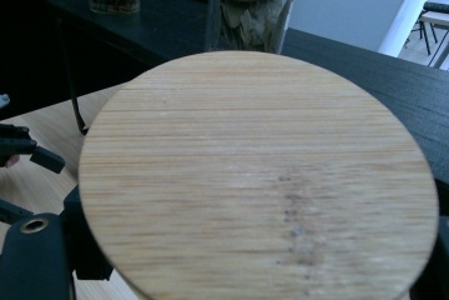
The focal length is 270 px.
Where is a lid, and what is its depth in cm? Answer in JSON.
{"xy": [258, 175], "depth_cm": 6.7}
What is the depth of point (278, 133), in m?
0.075
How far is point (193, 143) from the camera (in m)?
0.073
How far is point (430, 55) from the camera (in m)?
3.041
